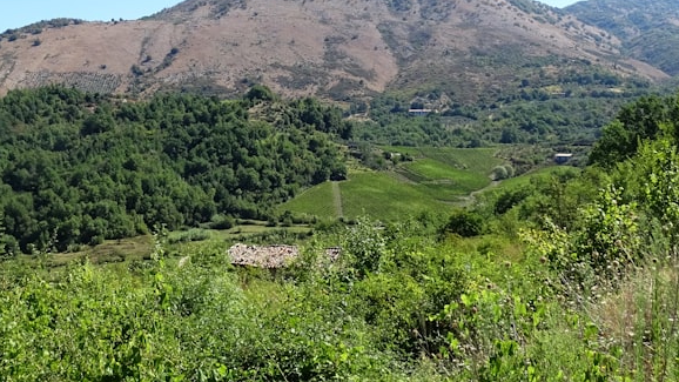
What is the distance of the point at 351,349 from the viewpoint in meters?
6.31

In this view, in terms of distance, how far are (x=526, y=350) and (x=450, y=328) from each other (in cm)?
720

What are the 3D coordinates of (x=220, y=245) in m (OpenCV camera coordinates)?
(-4.29, 1.94, 20.48)

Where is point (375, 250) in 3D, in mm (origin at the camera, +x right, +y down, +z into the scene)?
(1023, 1881, 18586)

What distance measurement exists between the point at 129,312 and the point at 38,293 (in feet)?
7.88

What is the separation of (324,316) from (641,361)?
5.24m

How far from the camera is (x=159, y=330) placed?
566 centimetres

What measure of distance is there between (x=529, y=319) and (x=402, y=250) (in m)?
13.6

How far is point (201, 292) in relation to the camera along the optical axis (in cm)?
993

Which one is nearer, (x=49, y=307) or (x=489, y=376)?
(x=489, y=376)

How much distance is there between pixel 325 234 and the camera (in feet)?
82.6

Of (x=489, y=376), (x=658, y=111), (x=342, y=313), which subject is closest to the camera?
(x=489, y=376)

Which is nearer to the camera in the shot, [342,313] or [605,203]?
[342,313]

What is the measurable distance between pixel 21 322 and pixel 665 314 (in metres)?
5.74

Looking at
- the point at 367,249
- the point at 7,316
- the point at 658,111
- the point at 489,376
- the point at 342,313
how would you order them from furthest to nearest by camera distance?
the point at 658,111
the point at 367,249
the point at 342,313
the point at 7,316
the point at 489,376

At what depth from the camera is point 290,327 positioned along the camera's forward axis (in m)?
6.96

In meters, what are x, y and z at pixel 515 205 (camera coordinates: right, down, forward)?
(13.00, 1.15, 47.47)

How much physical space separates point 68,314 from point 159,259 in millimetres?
2073

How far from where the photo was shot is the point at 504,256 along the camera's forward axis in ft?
65.6

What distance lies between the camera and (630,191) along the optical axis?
14354 mm

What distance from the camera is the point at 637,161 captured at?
2430 cm

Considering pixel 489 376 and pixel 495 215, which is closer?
pixel 489 376

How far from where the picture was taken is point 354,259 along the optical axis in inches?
720
